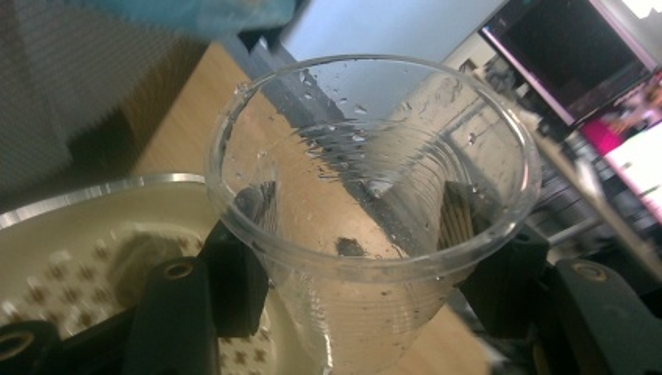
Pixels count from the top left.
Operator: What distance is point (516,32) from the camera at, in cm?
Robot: It's roughly 154.3 cm from the lens.
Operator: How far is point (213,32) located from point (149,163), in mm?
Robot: Estimated: 233 mm.
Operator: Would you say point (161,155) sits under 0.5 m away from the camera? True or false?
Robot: true
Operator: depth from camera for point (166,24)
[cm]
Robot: It's about 11.1 cm away.
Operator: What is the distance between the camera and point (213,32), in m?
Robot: I'd say 0.130 m.
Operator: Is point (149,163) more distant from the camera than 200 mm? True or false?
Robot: true
